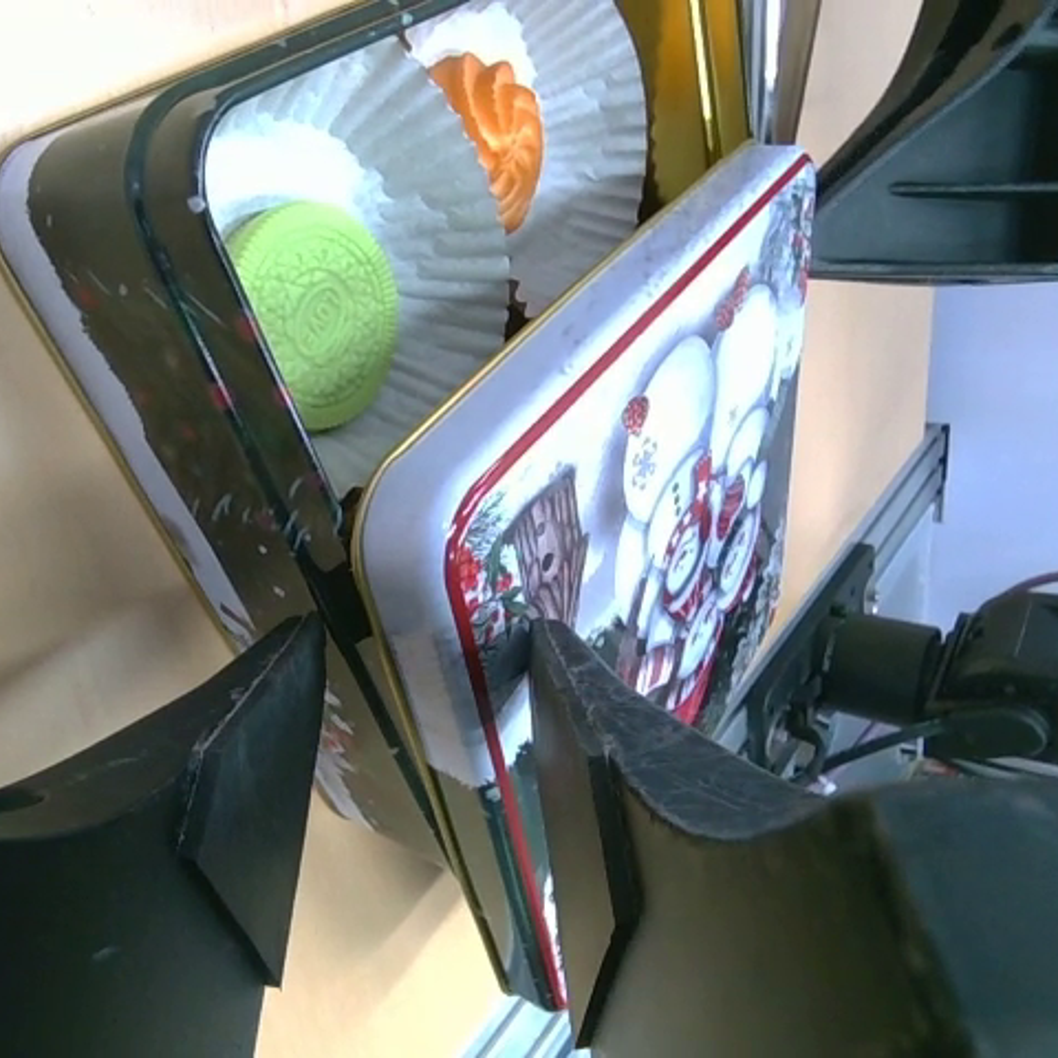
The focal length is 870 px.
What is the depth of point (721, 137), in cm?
21.4
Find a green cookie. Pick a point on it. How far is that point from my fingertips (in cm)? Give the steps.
Where the fingertips would meet: pixel (424, 635), depth ≈ 14.9 cm
Green cookie: pixel (316, 276), depth ≈ 15.4 cm
Forward = object depth - fingertip depth = 15.4 - 14.9 = 0.5 cm
Right of the fingertips ≈ -1.9 cm
Down from the fingertips ≈ -6.3 cm
Total distance = √(forward² + right² + down²) = √(0.5² + (-1.9)² + (-6.3)²) = 6.6 cm
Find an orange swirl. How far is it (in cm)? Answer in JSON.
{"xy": [499, 109], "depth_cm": 17.8}
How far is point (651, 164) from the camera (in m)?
0.225
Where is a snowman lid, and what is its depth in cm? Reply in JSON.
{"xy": [591, 435], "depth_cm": 14.4}
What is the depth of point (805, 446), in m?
0.454
